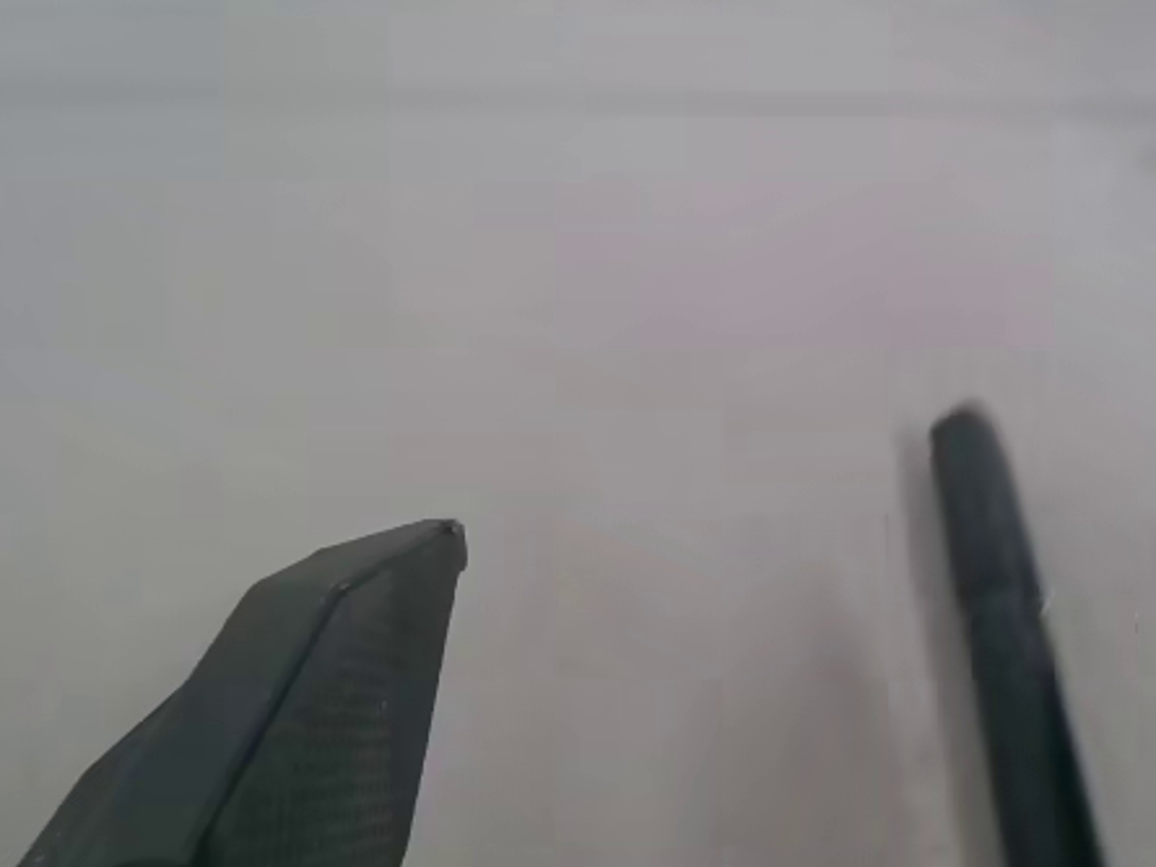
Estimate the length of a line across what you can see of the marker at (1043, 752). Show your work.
Actual span ≈ 1.1 cm
Opposite edges: (988, 763), (1075, 746)
Span in pixels = √((1075 − 988)² + (763 − 746)²) = 89 px
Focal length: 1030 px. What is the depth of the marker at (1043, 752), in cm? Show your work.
Depth = focal length × actual span / span in pixels = 1030 × 1.1 / 89 = 12.7 cm
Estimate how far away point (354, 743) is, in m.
0.075
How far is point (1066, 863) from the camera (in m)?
0.114
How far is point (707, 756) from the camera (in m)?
0.117
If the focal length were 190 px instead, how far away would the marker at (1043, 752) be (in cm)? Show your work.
Depth = focal length × actual span / span in pixels = 190 × 1.1 / 89 = 2.3 cm
